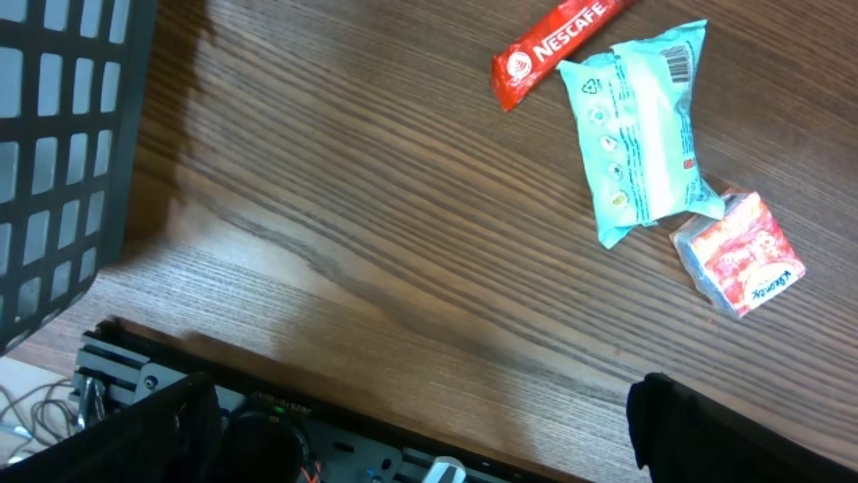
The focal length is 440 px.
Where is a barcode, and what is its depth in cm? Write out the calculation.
Location: (677, 55)
Edges: (673, 48), (687, 83)
Span in pixels = sqrt((687 - 673)^2 + (83 - 48)^2) = 38 px
Real span ≈ 2.2 cm
Depth = focal length * real span / span in pixels = 440 * 2.2 / 38 = 25.5 cm
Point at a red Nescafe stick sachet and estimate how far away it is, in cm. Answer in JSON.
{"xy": [523, 66], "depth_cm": 26.6}
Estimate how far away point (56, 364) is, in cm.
33.7
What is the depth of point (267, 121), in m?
0.287
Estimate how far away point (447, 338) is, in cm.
33.0
